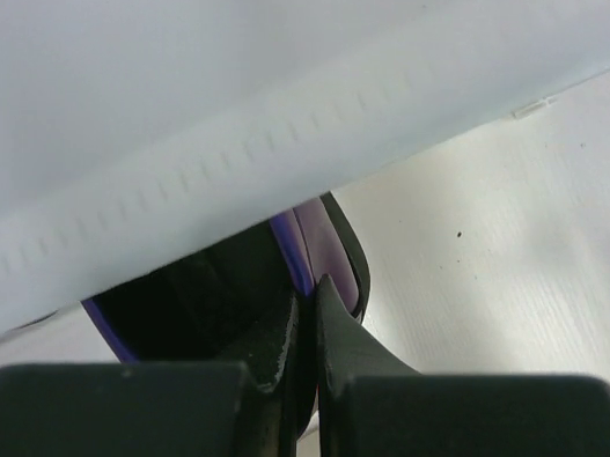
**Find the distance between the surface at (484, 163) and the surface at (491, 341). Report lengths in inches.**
6.1

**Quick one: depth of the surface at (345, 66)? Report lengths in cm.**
7.2

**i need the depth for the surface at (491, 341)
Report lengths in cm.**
39.5

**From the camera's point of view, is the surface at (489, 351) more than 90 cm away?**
no

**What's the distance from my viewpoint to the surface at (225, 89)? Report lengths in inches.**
3.0

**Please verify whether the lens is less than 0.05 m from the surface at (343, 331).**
no

